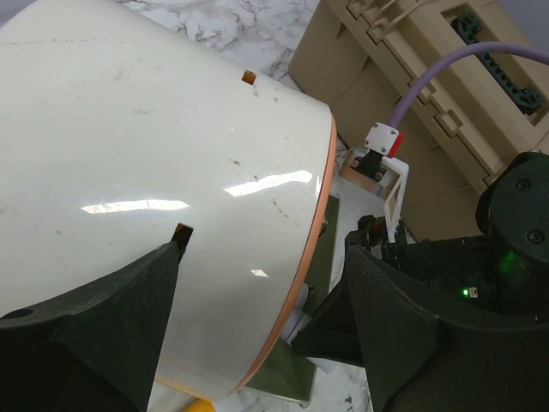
Comparing how far the surface at [491, 124] and the surface at [511, 74] are from the camera, the farther is the surface at [511, 74].
Comparing how far the surface at [271, 45] and the surface at [395, 45] are from the camera, the farther is the surface at [271, 45].
Comparing how far the surface at [247, 97] and the surface at [123, 232] are from the camera, the farther is the surface at [247, 97].
